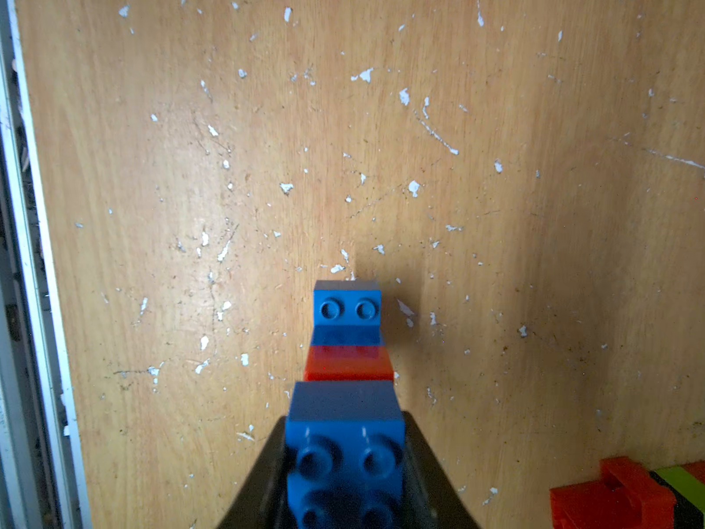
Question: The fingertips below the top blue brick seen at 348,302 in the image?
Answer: yes

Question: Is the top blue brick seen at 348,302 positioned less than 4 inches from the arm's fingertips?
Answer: yes

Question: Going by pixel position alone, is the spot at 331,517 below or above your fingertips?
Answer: below

